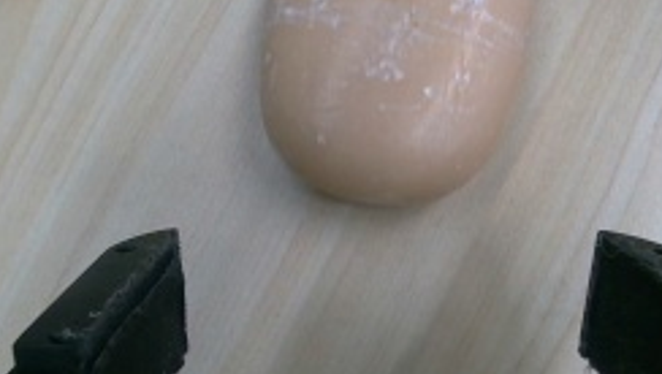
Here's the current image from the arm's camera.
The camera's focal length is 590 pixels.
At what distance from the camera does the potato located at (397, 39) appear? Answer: 12.3 cm
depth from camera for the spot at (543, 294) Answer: 13.5 cm
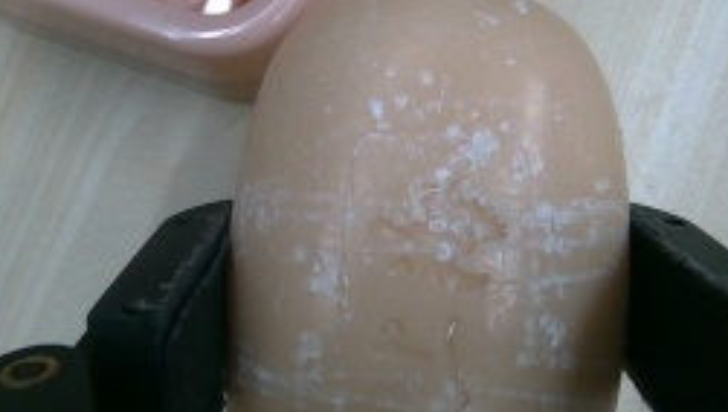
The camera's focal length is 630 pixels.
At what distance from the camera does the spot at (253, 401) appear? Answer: 7.9 cm
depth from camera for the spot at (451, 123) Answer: 7.6 cm
